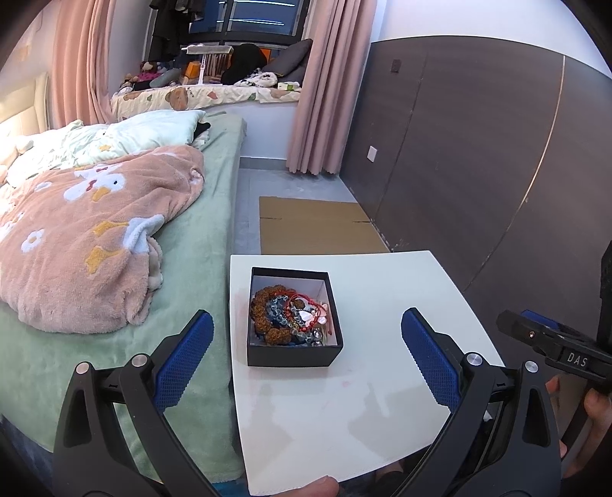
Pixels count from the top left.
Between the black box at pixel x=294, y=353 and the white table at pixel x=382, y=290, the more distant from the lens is the white table.
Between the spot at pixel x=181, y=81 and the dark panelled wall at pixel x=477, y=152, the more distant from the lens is the spot at pixel x=181, y=81.
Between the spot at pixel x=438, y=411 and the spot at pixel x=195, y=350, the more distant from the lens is the spot at pixel x=438, y=411.
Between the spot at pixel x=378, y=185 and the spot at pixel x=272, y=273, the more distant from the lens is the spot at pixel x=378, y=185.
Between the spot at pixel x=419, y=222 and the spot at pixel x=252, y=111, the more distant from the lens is the spot at pixel x=252, y=111.
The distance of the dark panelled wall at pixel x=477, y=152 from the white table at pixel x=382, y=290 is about 71.7 centimetres.
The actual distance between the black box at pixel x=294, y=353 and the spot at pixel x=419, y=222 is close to 98.3 centimetres.
